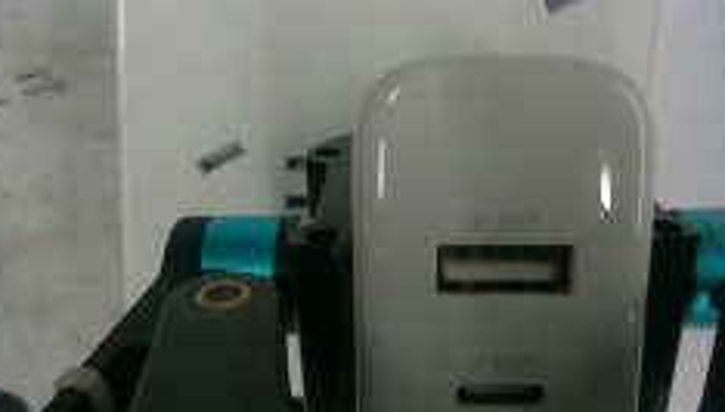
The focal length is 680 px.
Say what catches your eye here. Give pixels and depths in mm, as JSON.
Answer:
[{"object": "white USB charger", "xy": [500, 317], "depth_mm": 82}]

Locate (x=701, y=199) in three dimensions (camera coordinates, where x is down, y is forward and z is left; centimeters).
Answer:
(-0.1, 14.1, -7.4)

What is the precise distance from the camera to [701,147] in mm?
139

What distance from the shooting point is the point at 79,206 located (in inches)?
5.61

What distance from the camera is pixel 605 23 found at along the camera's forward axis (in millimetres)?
106

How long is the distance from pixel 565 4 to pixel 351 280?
5.6cm

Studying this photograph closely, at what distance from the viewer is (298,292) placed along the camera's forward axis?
89 millimetres

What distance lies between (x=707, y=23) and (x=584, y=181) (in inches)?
3.10

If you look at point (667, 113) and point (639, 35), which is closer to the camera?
point (639, 35)

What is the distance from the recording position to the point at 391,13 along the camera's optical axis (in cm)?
10.6

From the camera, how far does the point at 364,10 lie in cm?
10.6

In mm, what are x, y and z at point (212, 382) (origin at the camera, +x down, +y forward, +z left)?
(17, 64, 14)

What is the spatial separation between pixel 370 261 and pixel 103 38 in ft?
0.274

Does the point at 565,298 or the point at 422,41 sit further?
the point at 422,41

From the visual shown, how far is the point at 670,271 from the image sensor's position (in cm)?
8.6

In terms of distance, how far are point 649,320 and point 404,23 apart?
0.189 feet

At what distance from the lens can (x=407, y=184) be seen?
3.18 inches
